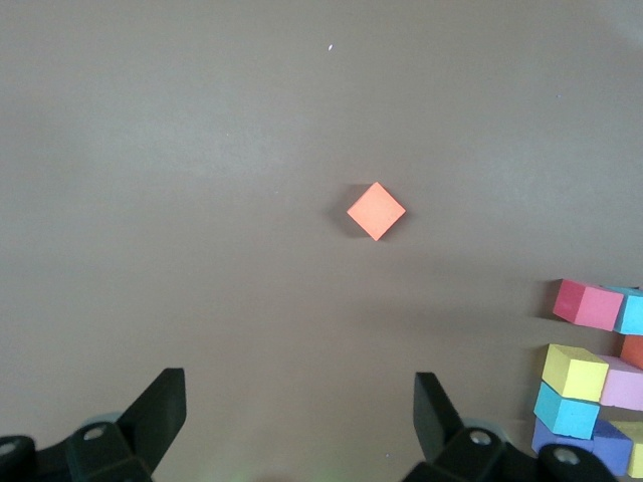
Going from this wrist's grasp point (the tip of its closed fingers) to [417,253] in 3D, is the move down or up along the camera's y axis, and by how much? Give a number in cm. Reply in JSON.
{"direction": "up", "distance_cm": 4.9}

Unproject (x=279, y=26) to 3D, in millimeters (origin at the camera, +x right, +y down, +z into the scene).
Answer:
(-68, -334, 590)

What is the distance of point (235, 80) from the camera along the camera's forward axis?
1.973 ft

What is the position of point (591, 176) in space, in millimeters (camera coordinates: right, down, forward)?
(424, -110, 613)

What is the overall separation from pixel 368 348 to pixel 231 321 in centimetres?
23.4

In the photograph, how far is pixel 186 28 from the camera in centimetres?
59.2

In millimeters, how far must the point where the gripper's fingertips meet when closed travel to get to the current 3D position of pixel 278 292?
486

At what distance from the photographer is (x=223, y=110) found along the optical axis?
60.8 cm

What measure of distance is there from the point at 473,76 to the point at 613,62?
212mm

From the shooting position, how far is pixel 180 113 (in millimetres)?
609

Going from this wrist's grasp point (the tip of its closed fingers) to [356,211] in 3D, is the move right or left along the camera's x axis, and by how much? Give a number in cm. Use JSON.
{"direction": "right", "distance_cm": 5.6}

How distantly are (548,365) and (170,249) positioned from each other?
65.9 cm

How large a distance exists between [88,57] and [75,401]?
1.886 feet

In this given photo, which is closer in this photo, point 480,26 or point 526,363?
point 480,26

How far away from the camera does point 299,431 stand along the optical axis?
67.8 cm

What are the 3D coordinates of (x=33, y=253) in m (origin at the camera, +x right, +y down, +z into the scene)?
(-0.485, 0.014, 0.642)

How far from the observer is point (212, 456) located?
0.69 m

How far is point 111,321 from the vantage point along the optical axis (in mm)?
657

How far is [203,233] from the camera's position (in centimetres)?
63.4

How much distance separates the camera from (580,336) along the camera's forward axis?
64.9 centimetres

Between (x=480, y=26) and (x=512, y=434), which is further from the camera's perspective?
(x=512, y=434)

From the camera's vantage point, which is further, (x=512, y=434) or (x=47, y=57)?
(x=512, y=434)

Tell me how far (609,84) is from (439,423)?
69.4 centimetres

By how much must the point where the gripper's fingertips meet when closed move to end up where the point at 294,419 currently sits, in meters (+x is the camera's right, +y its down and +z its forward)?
(-0.042, 0.241, 0.511)

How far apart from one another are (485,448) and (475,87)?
2.001 ft
